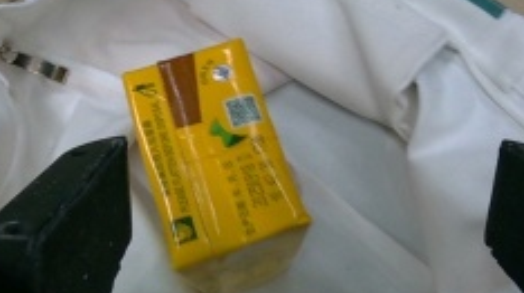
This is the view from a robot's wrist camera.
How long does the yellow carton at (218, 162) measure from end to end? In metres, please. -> 0.061 metres
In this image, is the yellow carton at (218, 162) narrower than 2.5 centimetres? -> no
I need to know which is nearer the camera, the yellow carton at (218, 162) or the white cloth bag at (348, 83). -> the yellow carton
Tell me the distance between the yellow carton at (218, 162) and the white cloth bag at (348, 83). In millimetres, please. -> 130 millimetres
